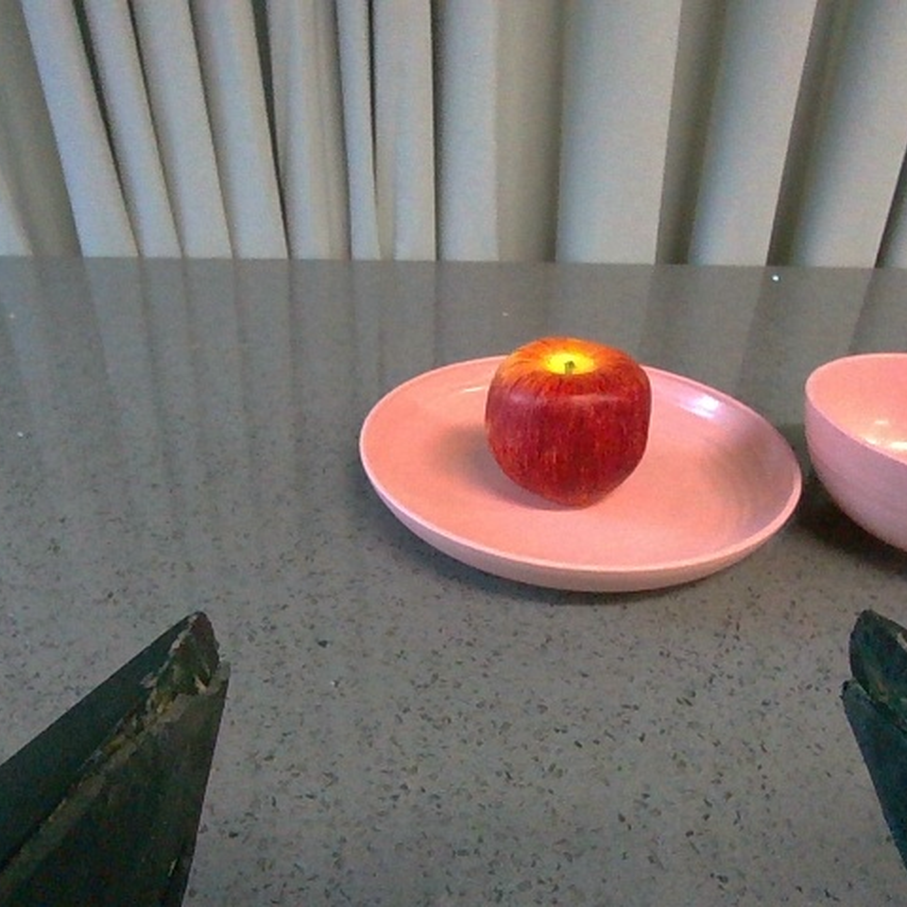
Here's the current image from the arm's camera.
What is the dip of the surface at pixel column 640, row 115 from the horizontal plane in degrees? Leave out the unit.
84

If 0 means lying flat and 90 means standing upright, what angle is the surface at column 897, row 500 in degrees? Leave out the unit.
69

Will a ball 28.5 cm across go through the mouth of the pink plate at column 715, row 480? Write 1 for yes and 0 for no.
0

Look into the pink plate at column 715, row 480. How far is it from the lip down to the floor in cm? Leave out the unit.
2.4

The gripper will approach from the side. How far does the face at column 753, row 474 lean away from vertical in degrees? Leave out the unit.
46

